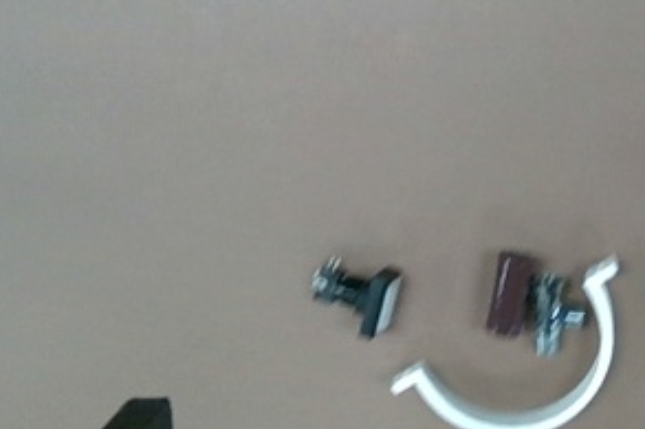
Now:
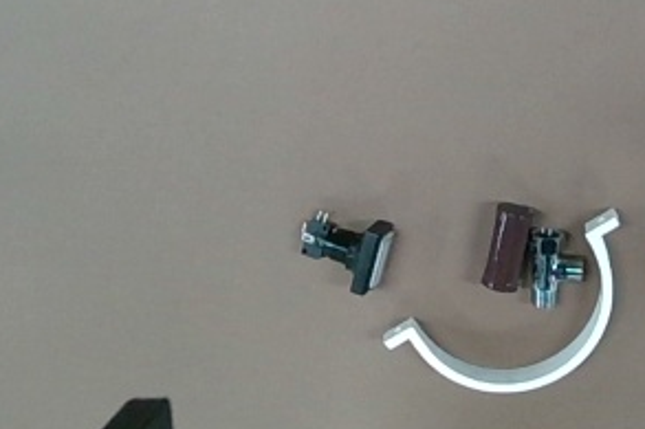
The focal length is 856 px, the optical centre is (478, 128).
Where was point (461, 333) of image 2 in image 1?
[467, 377]
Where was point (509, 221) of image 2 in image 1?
[510, 268]
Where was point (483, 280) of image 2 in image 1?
[487, 325]
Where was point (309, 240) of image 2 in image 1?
[321, 285]
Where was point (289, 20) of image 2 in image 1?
[302, 77]
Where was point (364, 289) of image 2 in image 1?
[371, 333]
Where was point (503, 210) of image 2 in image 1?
[504, 257]
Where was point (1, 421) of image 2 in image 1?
out of view
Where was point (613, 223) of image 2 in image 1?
[611, 270]
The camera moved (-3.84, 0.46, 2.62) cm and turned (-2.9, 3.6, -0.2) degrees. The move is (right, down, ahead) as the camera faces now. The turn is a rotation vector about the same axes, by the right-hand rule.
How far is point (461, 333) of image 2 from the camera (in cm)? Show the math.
Match in image 1: (467, 377)
Lens distortion: small
With the camera's turn undone = (467, 377) rotated by (2.9, -3.6, 0.2) degrees = (413, 331)
Parallax in x = 413 - 461 = -48 px
Pixels from centre = 413 - 478 = -65 px
Depth = (focal length * move right - pixels from centre * move ahead) / parallax = (856 * (-3.84) - (-65) * 2.62) / (-48) = (-3287.04 - (-170.3)) / (-48) = -3116.74 / (-48) = 64.9 cm
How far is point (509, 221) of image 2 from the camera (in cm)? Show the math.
Match in image 1: (510, 268)
Lens distortion: small
With the camera's turn undone = (510, 268) rotated by (2.9, -3.6, 0.2) degrees = (456, 224)
Parallax in x = 456 - 509 = -53 px
Pixels from centre = 456 - 478 = -22 px
Depth = (focal length * move right - pixels from centre * move ahead) / parallax = (856 * (-3.84) - (-22) * 2.62) / (-53) = (-3287.04 - (-57.64)) / (-53) = -3229.4 / (-53) = 60.9 cm
